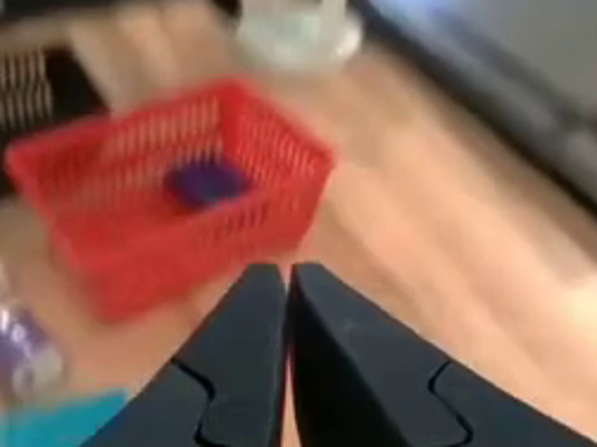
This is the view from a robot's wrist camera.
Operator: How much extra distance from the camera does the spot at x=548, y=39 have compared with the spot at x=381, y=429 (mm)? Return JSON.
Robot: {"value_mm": 2308}
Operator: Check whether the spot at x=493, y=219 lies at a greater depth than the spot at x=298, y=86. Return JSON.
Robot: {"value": false}
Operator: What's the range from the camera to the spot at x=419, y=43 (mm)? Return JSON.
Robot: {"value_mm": 596}
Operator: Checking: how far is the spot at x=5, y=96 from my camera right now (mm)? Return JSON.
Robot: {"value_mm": 520}
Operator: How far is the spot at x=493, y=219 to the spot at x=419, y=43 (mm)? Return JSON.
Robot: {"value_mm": 190}
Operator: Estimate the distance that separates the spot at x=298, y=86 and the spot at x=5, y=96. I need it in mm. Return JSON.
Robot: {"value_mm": 212}
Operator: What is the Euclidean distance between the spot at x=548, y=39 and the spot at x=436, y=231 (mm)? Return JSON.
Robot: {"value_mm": 2106}
